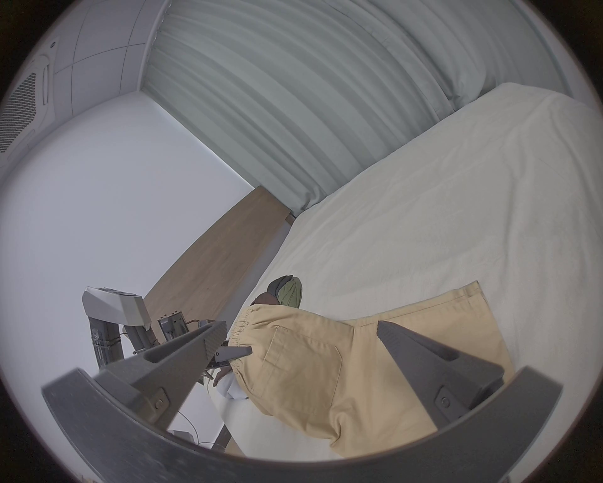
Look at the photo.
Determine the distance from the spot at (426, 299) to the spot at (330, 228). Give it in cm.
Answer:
Around 57.5 centimeters
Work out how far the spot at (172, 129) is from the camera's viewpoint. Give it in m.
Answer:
Around 1.123 meters
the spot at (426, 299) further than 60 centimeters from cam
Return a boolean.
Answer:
False
